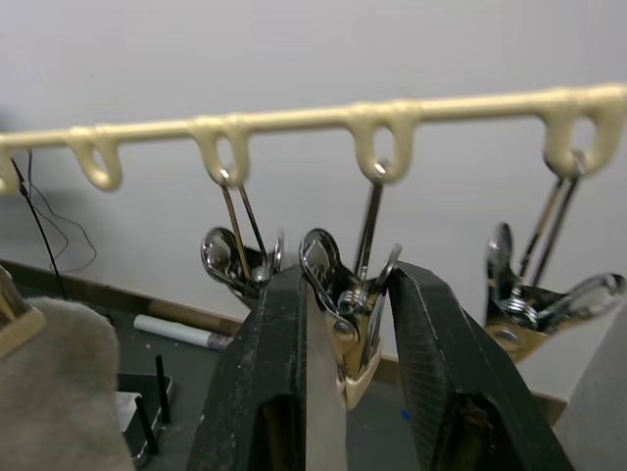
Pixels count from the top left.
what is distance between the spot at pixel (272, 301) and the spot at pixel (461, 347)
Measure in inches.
1.4 inches
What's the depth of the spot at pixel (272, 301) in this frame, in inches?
3.1 inches
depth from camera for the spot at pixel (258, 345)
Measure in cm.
6.7 centimetres
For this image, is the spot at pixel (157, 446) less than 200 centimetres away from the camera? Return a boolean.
true
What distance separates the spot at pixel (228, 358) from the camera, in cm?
6.6 centimetres
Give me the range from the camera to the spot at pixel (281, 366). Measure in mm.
63 millimetres
